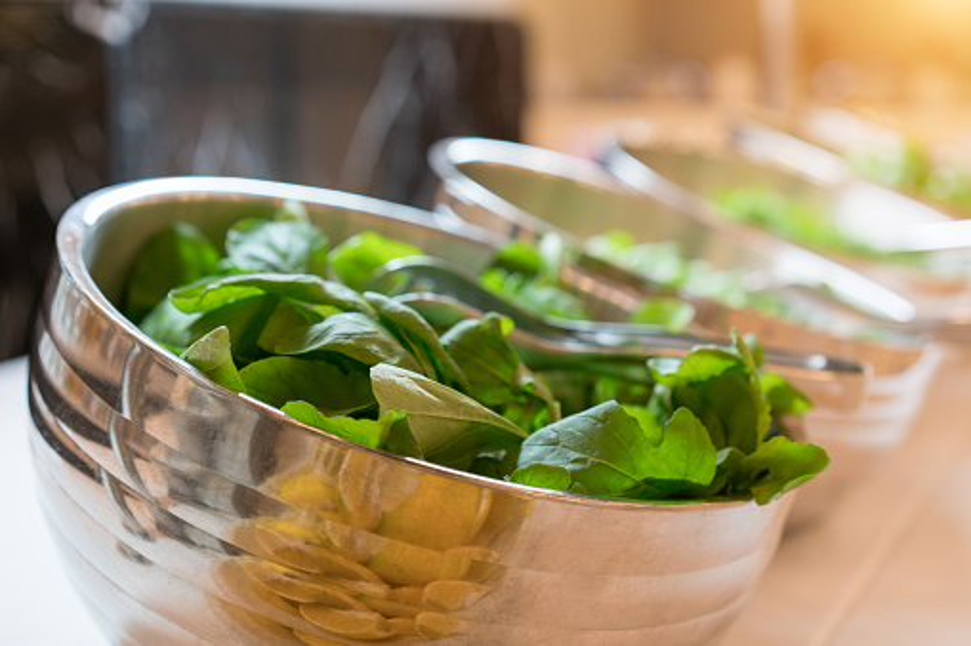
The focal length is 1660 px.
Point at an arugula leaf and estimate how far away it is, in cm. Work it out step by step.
Pixel: (269, 286)
Endpoints: (170, 292), (359, 294)
Size in the image = sqrt((359 - 170)**2 + (294 - 292)**2) = 189 px
Physical size ~ 5.2 cm
Depth = focal length * physical size / size in the image = 1660 * 5.2 / 189 = 45.7 cm
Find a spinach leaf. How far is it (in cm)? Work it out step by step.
Pixel: (626, 452)
Endpoints: (523, 444), (716, 460)
Size in the image = sqrt((716 - 523)**2 + (460 - 444)**2) = 194 px
Physical size ~ 5.1 cm
Depth = focal length * physical size / size in the image = 1660 * 5.1 / 194 = 43.6 cm
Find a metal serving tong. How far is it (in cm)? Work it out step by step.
Pixel: (598, 338)
Endpoints: (369, 284), (865, 391)
Size in the image = sqrt((865 - 369)**2 + (391 - 284)**2) = 507 px
Physical size ~ 16.5 cm
Depth = focal length * physical size / size in the image = 1660 * 16.5 / 507 = 54.0 cm
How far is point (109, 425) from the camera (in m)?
0.413
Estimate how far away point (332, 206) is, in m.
0.597
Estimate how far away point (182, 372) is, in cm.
40.1
